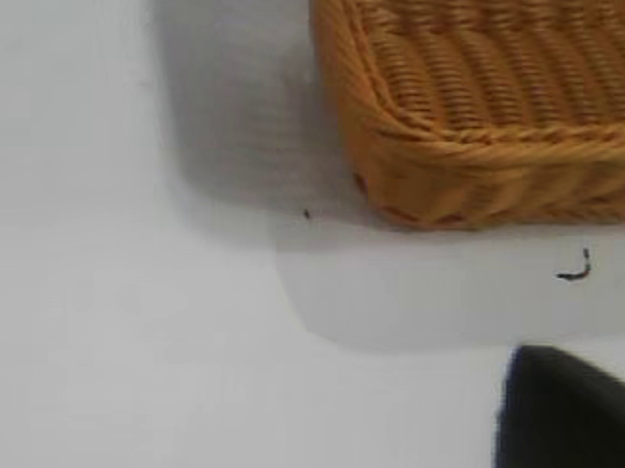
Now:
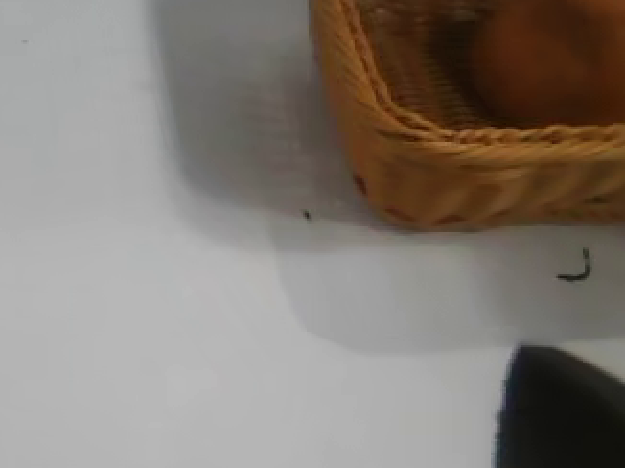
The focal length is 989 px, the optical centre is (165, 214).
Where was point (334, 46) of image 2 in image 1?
[334, 46]
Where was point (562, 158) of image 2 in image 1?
[562, 158]
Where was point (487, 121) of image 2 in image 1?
[489, 121]
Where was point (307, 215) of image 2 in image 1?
[307, 215]
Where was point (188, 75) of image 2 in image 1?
[189, 75]
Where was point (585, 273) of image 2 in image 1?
[585, 272]
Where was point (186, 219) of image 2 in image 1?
[187, 219]
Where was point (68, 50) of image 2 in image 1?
[68, 50]
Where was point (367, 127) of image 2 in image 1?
[367, 127]
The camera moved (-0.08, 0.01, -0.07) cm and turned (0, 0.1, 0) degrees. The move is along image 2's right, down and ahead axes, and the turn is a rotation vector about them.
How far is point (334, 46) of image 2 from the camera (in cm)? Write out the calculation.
Match in image 1: (334, 46)
Lens distortion: small
Without the rotation = (334, 46) rotated by (0, -0.1, 0) degrees = (332, 46)
Parallax in x = 332 - 334 = -2 px, too small to triangulate
Depth by eye ~ 43.1 cm
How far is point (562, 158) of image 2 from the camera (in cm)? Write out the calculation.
Match in image 1: (562, 158)
Lens distortion: small
Without the rotation = (562, 158) rotated by (0, -0.1, 0) degrees = (560, 158)
Parallax in x = 560 - 562 = -2 px, too small to triangulate
Depth by eye ~ 37.8 cm
